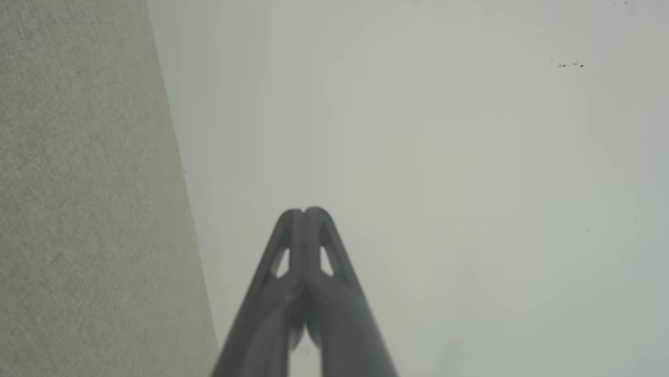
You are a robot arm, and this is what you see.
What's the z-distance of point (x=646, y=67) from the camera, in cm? About 53.3cm from the camera.
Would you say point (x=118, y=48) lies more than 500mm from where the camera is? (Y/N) N
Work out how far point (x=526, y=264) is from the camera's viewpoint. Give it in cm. 67.3cm.
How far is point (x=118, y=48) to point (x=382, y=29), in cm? Estimated: 35.3cm.
